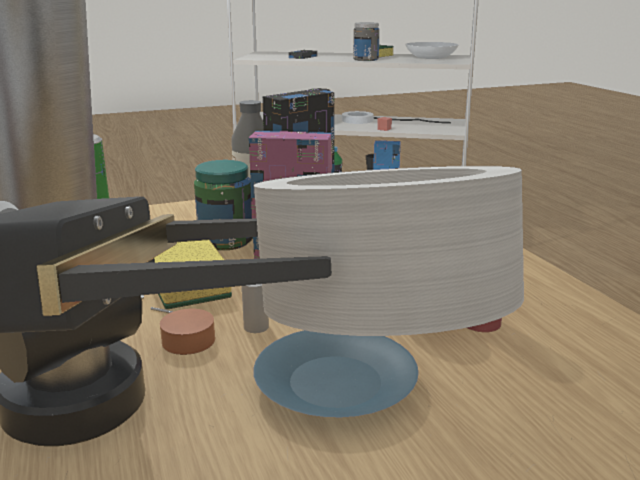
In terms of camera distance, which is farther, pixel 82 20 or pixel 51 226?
pixel 82 20

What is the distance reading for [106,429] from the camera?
51.6cm

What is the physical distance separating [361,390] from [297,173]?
0.30 meters

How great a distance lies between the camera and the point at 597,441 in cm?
51.0

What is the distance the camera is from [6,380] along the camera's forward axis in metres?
0.53

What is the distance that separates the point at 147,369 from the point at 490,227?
1.501ft

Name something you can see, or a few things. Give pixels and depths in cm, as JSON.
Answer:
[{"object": "jar", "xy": [223, 196], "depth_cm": 83.5}, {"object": "cylinder", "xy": [254, 309], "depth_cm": 65.7}]

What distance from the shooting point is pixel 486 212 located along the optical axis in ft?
0.71

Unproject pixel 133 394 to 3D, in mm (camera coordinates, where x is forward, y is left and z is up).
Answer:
(534, 149, -123)

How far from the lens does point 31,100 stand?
0.42m

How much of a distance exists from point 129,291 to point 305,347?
1.397 ft

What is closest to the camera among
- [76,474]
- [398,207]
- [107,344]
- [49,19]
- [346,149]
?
[398,207]

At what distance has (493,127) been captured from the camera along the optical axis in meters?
4.59

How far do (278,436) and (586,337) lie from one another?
32.9 centimetres

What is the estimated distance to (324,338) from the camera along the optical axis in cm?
63.0

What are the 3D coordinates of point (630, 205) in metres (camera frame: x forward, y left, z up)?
(3.031, -1.406, 0.156)

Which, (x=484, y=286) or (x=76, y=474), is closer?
(x=484, y=286)

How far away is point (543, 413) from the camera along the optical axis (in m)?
0.54
